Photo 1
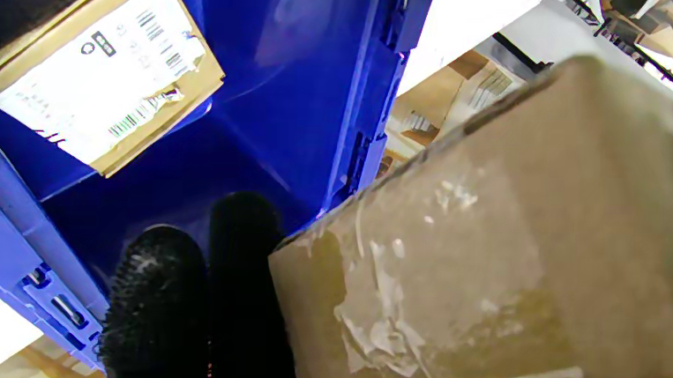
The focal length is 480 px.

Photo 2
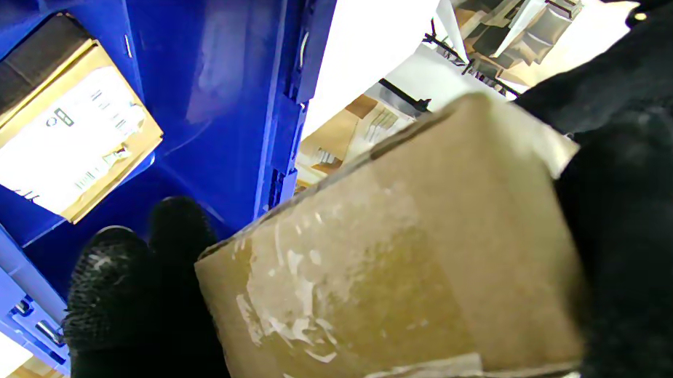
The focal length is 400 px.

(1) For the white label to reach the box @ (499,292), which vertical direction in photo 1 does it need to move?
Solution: down
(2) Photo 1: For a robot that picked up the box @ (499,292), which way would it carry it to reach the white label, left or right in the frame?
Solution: left
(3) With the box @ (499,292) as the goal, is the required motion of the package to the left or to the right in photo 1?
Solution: right
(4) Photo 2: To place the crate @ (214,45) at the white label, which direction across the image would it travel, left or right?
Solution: left
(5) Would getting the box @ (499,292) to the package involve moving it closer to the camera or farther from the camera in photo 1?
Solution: farther
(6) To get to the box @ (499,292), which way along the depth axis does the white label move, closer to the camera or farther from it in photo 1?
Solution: closer
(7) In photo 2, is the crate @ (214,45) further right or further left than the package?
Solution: left
